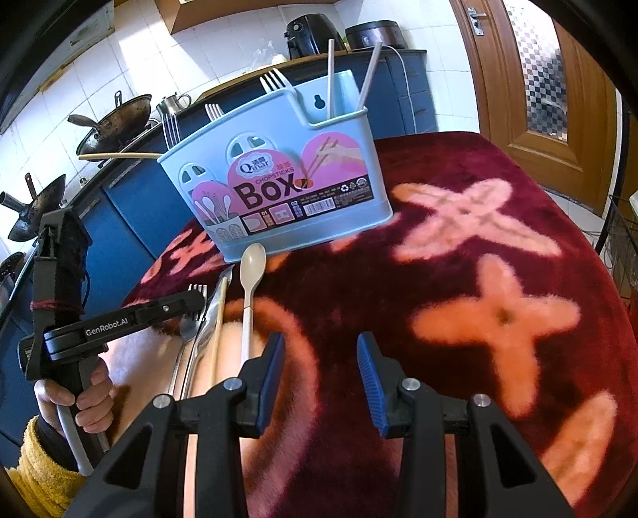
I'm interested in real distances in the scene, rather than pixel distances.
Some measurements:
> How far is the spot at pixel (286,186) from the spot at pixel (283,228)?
around 0.043 metres
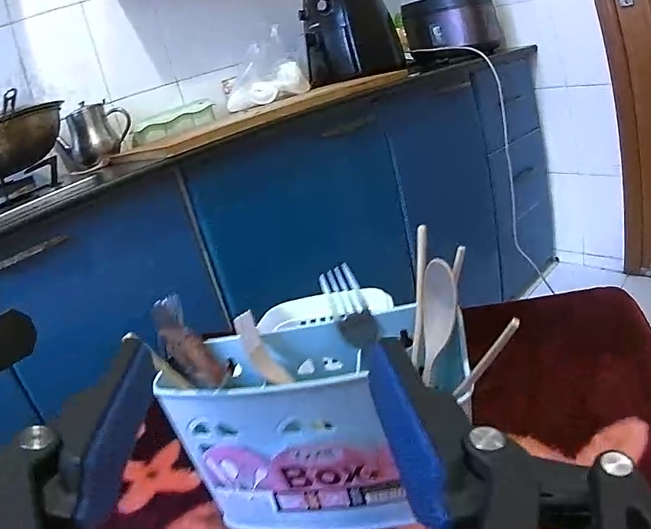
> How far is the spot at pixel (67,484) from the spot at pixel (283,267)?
around 0.819 metres
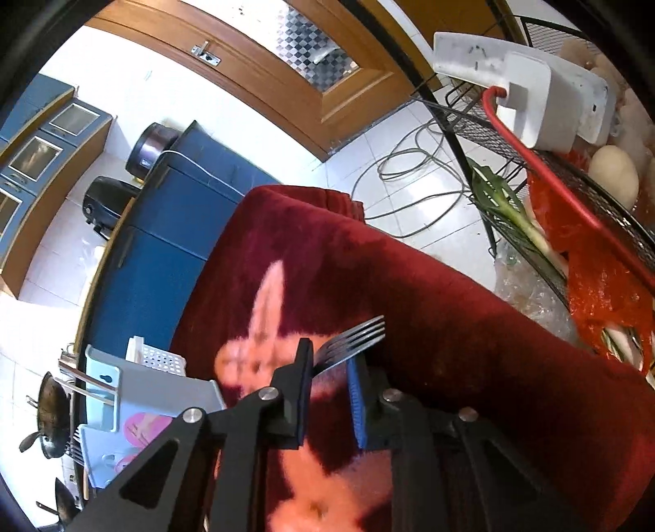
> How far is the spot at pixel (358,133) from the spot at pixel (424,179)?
around 0.640 metres
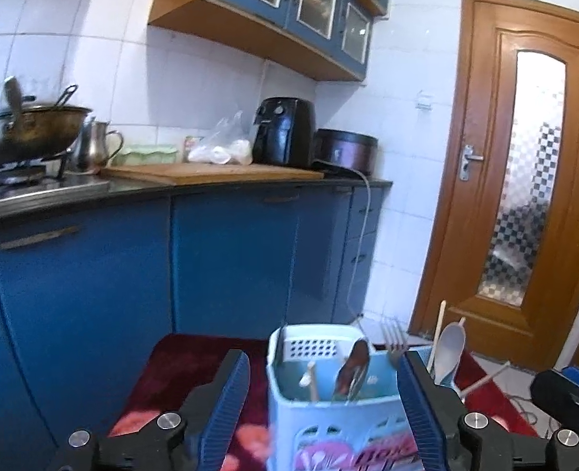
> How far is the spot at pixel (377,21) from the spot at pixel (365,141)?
around 0.794 metres
